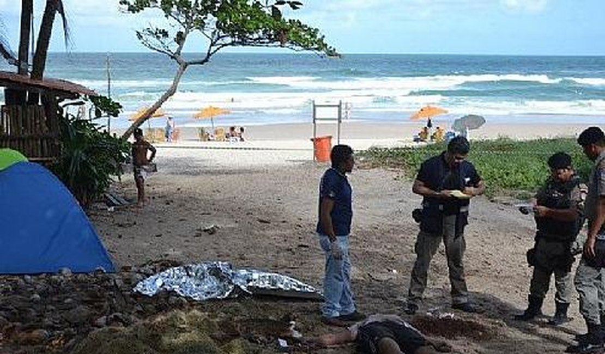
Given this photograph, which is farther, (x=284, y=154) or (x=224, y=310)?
(x=284, y=154)

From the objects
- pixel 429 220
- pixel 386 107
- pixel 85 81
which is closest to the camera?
pixel 429 220

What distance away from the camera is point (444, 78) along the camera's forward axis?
67.1m

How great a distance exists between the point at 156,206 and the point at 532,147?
35.7 ft

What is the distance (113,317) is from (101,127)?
8151 mm

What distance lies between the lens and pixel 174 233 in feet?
34.9

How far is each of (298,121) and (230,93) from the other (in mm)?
15585

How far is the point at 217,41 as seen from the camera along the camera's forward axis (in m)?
15.7

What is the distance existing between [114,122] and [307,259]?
81.5ft

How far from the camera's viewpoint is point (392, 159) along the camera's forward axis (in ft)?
62.2

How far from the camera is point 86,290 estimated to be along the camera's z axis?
7.06m

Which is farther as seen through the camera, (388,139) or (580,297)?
(388,139)

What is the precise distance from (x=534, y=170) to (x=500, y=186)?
144cm

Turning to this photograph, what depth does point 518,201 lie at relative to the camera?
13.7 m

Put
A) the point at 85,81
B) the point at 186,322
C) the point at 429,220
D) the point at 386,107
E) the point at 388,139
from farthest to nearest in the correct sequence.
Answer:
the point at 85,81, the point at 386,107, the point at 388,139, the point at 429,220, the point at 186,322

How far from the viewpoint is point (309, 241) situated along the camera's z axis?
33.9 ft

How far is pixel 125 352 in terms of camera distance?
516 centimetres

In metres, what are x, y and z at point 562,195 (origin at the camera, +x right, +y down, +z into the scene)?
(2.16, 0.16, 6.75)

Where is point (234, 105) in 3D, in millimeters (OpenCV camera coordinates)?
(-3613, -3816, 43312)

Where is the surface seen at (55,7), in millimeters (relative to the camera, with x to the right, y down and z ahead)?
(-3855, -2639, 12688)

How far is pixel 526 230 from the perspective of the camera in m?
11.7

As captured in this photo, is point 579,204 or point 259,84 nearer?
point 579,204

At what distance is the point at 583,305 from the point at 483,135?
77.6 feet
